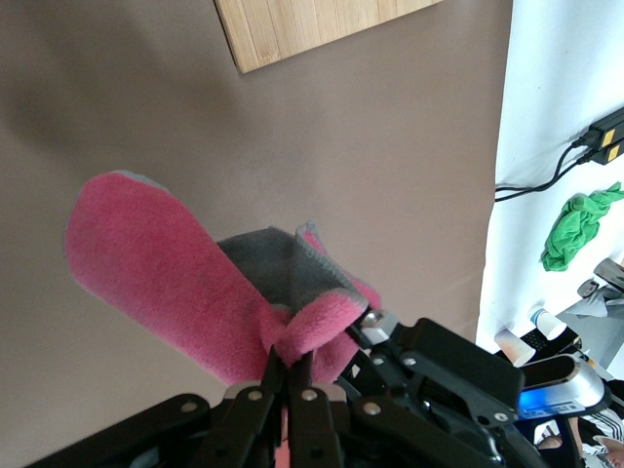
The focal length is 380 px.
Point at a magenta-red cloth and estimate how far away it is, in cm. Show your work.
Location: (139, 253)
Edges: (67, 226), (351, 358)
Apparent size = sqrt((351 - 67)^2 + (358 - 226)^2) = 313 px
Actual size ≈ 15.5 cm
Distance = focal length * actual size / apparent size = 380 * 15.5 / 313 = 18.8 cm
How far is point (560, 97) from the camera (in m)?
0.599
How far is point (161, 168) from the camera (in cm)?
39.0
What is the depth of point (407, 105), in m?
0.479
